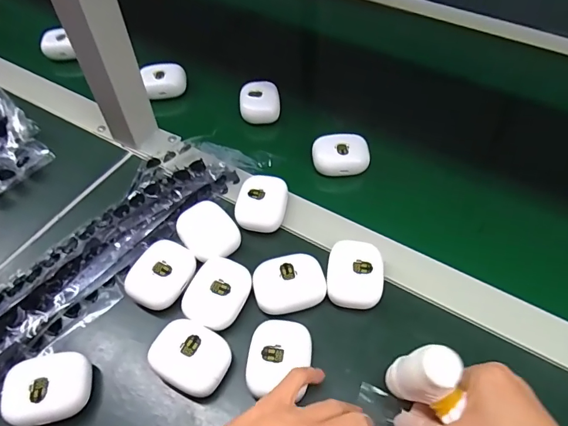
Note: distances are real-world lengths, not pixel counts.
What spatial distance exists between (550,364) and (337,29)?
60.1 cm

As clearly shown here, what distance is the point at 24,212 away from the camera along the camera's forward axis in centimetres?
44.5

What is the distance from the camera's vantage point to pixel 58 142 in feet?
1.555

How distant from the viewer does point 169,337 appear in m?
0.326

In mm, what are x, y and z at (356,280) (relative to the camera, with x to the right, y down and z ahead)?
(60, 56, 353)

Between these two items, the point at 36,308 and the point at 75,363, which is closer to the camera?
the point at 75,363

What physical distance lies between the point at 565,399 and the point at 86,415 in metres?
0.360

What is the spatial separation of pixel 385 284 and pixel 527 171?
2.067ft

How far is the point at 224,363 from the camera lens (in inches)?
12.46

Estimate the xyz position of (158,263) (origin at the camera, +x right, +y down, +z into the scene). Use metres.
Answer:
(-0.107, 0.043, 0.360)

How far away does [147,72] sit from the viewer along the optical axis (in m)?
0.527

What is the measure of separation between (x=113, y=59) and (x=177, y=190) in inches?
5.40

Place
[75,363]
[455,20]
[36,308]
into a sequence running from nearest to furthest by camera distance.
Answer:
[75,363] < [36,308] < [455,20]

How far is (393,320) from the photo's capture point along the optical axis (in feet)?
1.164

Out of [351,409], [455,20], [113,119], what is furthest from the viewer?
[455,20]

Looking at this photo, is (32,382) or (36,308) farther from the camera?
(36,308)

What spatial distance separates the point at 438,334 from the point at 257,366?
15.1 centimetres

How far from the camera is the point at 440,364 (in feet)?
0.810

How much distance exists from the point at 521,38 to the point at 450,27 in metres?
0.109

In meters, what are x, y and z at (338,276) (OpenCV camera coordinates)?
(0.046, 0.054, 0.360)

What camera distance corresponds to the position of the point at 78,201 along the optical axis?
438 millimetres

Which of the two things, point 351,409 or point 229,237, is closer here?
point 351,409

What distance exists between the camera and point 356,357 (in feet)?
1.119
